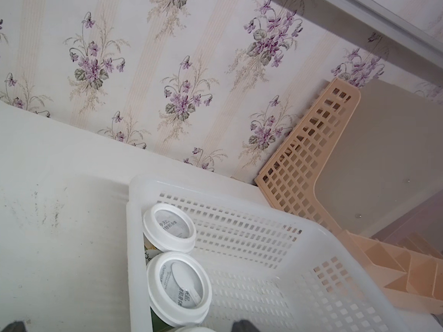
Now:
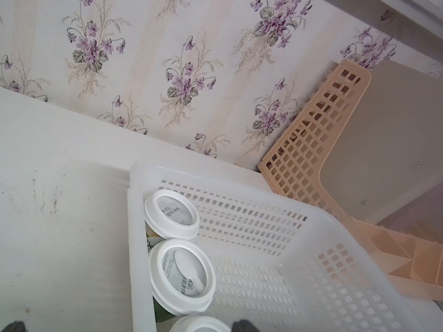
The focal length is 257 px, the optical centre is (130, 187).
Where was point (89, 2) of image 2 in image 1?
[90, 24]
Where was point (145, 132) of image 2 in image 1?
[144, 146]
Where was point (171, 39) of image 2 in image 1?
[169, 59]
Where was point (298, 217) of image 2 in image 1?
[293, 230]
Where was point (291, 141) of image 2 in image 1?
[286, 155]
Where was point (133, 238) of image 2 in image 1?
[132, 250]
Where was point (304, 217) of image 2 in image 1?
[299, 231]
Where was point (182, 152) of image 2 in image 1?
[180, 166]
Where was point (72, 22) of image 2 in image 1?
[74, 43]
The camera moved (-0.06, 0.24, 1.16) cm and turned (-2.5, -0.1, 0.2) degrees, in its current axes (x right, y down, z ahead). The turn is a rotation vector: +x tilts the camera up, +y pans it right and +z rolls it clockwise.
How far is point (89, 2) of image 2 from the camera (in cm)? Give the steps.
Same point in image 1: (90, 24)
Lens distortion: small, but non-square pixels can throw off triangulation
Estimated depth ≈ 45.0 cm
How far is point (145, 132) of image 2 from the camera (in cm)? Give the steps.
Same point in image 1: (144, 146)
Lens distortion: small
With the camera's turn undone = (144, 146) rotated by (2.5, 0.1, -0.2) degrees = (144, 134)
Parallax in y = 134 - 132 = 2 px, too small to triangulate
Estimated depth ≈ 60.7 cm
